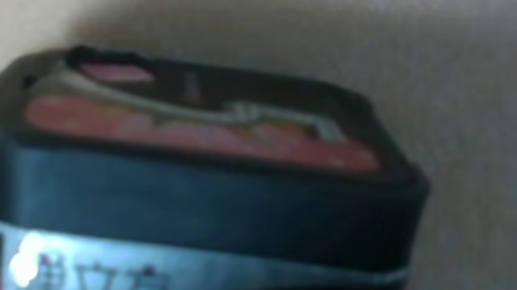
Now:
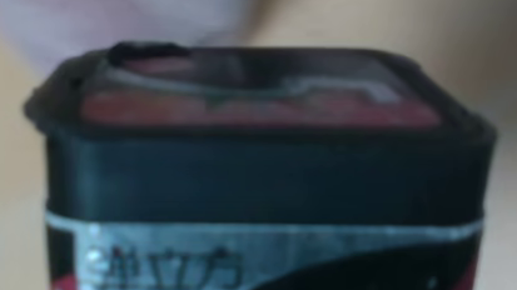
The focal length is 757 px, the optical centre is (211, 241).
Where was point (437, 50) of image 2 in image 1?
out of view
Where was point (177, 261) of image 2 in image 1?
moved
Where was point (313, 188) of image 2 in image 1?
moved
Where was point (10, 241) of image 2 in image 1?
out of view
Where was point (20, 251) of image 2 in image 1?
out of view
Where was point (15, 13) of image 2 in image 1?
out of view
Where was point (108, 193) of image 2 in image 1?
moved
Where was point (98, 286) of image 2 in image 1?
moved
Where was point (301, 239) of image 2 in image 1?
moved
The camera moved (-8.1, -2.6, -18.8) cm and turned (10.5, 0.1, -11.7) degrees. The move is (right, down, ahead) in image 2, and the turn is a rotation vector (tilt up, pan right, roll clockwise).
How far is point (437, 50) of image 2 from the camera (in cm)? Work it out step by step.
In image 1: out of view, so can't triangulate
Estimated depth ≈ 26.2 cm
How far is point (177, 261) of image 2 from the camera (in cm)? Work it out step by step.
In image 1: it moved, so can't triangulate
Estimated depth ≈ 6.8 cm
